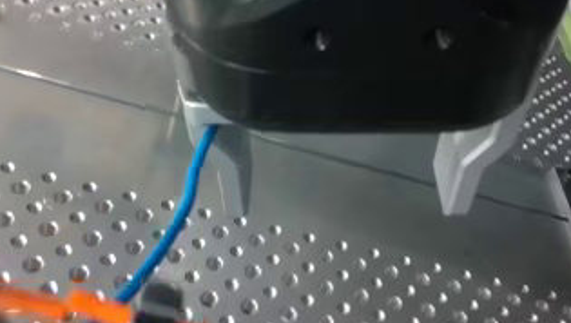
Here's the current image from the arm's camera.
Prompt: Tell me which of pixel x=102, y=113 and pixel x=6, y=187 is more distant from the lens.
Response: Pixel x=102, y=113

Prompt: Estimate the true distance between pixel x=102, y=113 and pixel x=492, y=184. A rough figure will do. Spell it out.
Response: Eleven inches

Prompt: Is pixel x=287, y=238 nearer the camera than pixel x=472, y=167 is? Return a boolean.
Response: False

Prompt: Pixel x=492, y=184 is how far from the camera? A rough figure will do. Spell it out.
Response: Fifteen inches

